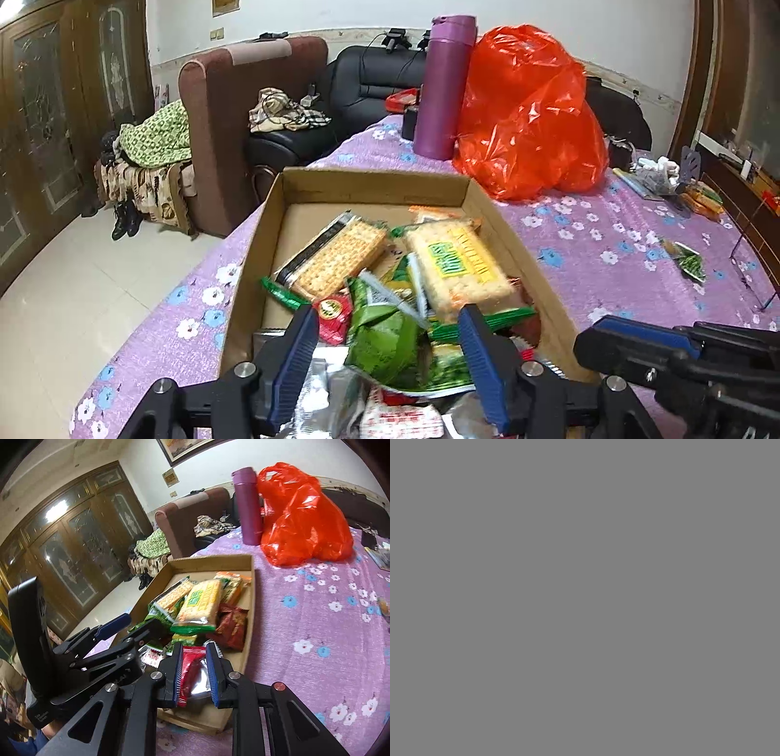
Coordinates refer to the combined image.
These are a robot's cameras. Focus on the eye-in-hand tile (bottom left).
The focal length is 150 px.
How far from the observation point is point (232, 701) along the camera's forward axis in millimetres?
64

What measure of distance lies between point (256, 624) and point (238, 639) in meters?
0.048

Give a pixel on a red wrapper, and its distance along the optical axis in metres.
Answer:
(189, 668), 0.144 metres

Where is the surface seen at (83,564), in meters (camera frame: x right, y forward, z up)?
(-2.071, 2.208, 0.810)

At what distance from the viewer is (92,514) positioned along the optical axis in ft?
6.498

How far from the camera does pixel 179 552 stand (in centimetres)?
137.1

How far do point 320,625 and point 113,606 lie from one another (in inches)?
101.30

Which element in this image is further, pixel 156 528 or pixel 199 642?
pixel 156 528

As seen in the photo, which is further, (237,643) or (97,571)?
(97,571)

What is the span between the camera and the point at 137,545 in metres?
2.016

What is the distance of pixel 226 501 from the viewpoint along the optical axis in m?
1.429

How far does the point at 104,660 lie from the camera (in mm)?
108

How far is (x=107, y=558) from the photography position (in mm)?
2539

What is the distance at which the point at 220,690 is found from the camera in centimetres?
6.9

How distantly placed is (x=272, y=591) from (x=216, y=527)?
1258 mm

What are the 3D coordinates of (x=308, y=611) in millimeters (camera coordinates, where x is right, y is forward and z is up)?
(176, 178, -6)

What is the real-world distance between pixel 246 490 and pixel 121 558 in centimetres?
304.4

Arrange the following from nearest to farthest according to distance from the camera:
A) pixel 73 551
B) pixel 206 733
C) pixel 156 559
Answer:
pixel 206 733, pixel 156 559, pixel 73 551
